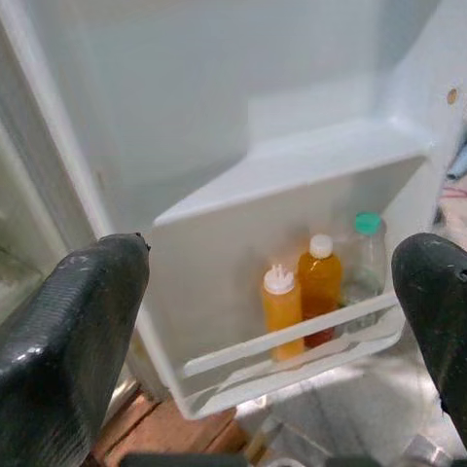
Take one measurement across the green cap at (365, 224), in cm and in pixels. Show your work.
Actual size ≈ 3.0 cm
Edges: (355, 224), (379, 224)
Size in the image = 379 - 355 = 24 px
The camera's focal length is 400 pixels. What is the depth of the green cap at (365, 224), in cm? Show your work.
Distance = focal length × actual size / size in the image = 400 × 3.0 / 24 = 50.0 cm
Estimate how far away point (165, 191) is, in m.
0.379
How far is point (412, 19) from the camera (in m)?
0.370
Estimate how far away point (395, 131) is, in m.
0.420
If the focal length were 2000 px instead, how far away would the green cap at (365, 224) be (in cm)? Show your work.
Distance = focal length × actual size / size in the image = 2000 × 3.0 / 24 = 250.0 cm
